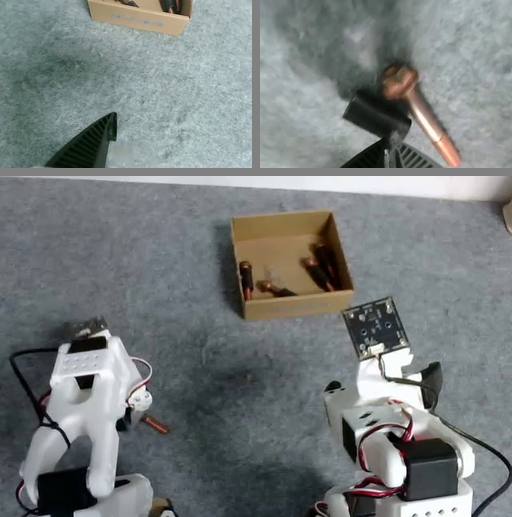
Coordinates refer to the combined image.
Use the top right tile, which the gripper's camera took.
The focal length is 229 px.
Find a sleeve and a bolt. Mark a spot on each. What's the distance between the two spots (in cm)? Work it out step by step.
Sleeve: at (375, 117), depth: about 11.9 cm
Bolt: at (417, 109), depth: about 11.8 cm
Offset in the image plane: about 2.2 cm
Depth offset = 11.9 - 11.8 = 0.1 cm
Total distance = sqrt(offset in the image plane^2 + depth offset^2) = sqrt(2.2^2 + 0.1^2) = 2.2 cm
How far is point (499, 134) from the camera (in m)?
0.132
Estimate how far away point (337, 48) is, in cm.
11.2
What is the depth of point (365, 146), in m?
0.146
